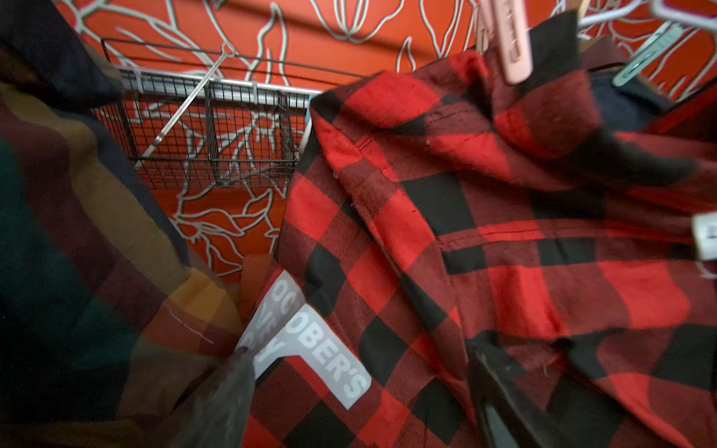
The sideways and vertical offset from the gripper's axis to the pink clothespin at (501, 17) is 7.4 centimetres to the right and 11.6 centimetres up.
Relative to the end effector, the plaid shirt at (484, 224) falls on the right.
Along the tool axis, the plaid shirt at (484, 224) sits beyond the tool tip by 7.7 centimetres.
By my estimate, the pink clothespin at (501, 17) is 13.3 centimetres from the camera.
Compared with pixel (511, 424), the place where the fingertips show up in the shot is higher.
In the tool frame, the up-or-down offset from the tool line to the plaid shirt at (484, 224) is 1.2 centimetres up.
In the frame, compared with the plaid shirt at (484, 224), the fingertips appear lower.
